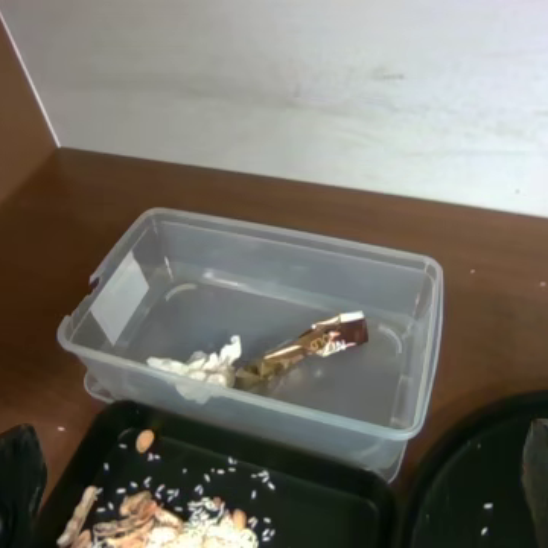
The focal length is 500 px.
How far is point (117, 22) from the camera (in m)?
0.62
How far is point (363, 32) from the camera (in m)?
0.55
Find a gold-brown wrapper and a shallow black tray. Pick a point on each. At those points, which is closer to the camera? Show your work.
Gold-brown wrapper: at (335, 334), depth: about 49.9 cm
Shallow black tray: at (328, 509), depth: about 41.7 cm
Comparison: 41.7 < 49.9
Answer: shallow black tray
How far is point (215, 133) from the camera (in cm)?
70.2
